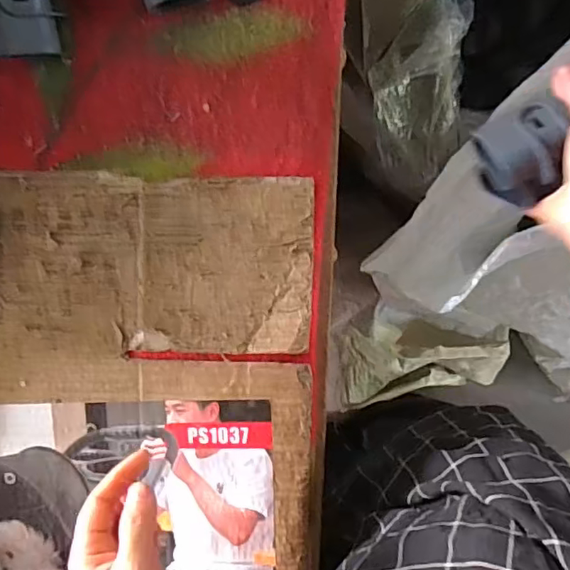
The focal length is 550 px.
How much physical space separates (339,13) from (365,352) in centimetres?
46.5

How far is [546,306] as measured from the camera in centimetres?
74.2

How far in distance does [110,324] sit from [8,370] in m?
0.10

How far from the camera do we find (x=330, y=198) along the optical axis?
1.548 ft

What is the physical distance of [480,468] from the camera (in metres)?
0.43

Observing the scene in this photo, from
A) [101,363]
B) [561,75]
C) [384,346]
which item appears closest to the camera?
[561,75]

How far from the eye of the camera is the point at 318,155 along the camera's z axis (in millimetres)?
458

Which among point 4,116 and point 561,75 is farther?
point 4,116

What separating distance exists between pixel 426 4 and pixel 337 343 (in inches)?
17.36

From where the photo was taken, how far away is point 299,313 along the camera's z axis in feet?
1.44

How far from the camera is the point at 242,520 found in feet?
1.45

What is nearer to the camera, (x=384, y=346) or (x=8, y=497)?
(x=8, y=497)

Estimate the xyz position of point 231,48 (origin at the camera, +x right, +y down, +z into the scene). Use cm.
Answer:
(-4.4, -18.3, 45.9)

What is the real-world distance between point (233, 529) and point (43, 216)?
30.6 cm

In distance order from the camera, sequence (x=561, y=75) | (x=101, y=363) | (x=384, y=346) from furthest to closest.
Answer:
(x=384, y=346), (x=101, y=363), (x=561, y=75)

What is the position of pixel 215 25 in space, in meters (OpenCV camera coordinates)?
(-0.056, -0.201, 0.459)

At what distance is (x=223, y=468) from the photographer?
0.45m

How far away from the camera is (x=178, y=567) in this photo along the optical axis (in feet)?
1.46

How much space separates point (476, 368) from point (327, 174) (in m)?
0.63

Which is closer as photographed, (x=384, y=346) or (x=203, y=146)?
(x=203, y=146)

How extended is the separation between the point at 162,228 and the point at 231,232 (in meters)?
0.06

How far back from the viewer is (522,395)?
116.9 centimetres

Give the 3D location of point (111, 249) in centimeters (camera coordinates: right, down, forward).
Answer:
(-14.4, -2.5, 45.5)
